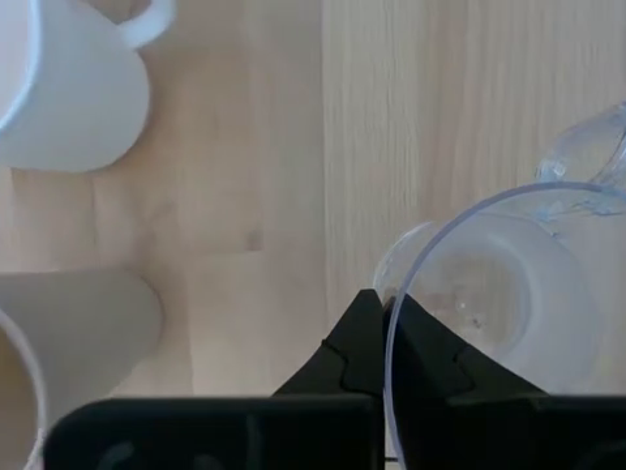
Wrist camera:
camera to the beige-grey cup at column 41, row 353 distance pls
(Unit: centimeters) 14.4
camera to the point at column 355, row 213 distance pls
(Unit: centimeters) 19.1
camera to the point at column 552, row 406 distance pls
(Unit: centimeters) 3.4
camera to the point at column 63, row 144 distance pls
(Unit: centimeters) 18.6
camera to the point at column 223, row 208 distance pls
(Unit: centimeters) 24.2
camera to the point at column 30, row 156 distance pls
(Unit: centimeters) 17.9
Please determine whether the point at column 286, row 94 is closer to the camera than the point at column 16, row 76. no
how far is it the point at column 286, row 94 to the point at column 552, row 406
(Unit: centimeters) 22.3
